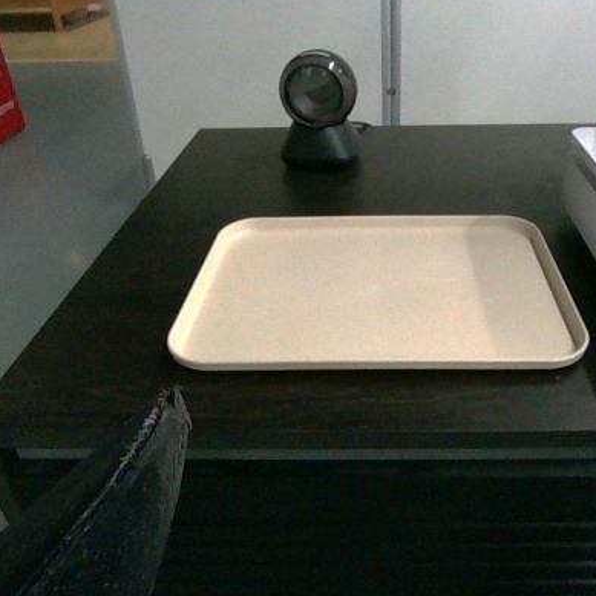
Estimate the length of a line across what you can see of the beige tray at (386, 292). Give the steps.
True size: about 30.5 cm
Edge pixels: (190, 292), (567, 292)
Size in pixels = 567 - 190 = 377 px
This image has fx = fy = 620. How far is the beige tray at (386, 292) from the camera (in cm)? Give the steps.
Depth = focal length * true size / size in pixels = 620 * 30.5 / 377 = 50.2 cm
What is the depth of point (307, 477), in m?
0.40
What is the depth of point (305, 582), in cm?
43.3
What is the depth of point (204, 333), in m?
0.47
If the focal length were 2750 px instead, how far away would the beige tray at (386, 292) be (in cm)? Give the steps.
Depth = focal length * true size / size in pixels = 2750 * 30.5 / 377 = 222.5 cm
